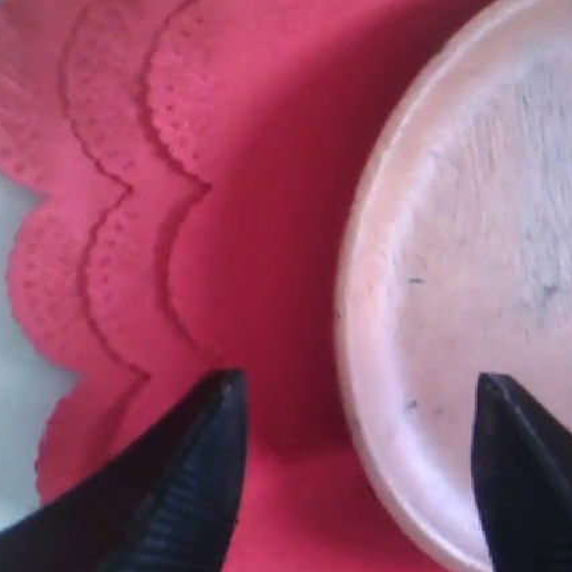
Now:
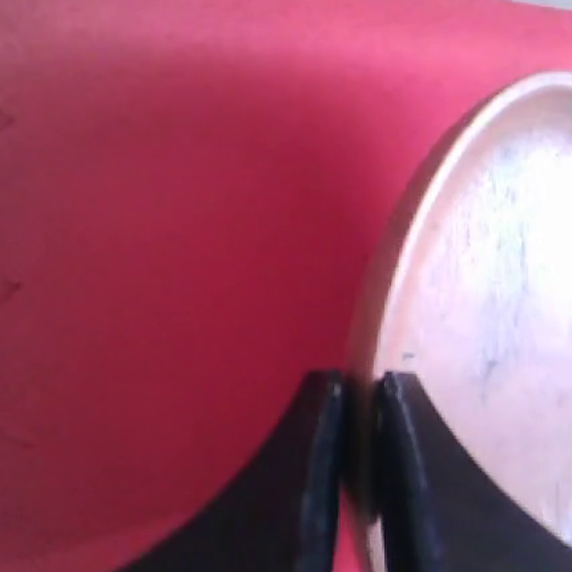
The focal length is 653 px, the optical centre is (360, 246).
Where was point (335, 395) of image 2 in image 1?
on the gripper
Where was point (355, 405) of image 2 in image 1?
on the gripper
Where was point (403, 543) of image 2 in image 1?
on the gripper
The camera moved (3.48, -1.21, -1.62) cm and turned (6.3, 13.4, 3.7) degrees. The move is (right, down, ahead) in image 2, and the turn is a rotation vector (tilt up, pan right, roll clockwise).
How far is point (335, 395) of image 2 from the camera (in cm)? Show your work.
Same point in image 1: it moves with the camera, so can't triangulate
Depth ≈ 10.2 cm
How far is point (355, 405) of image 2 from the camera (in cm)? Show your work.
Same point in image 1: it moves with the camera, so can't triangulate
Depth ≈ 10.4 cm
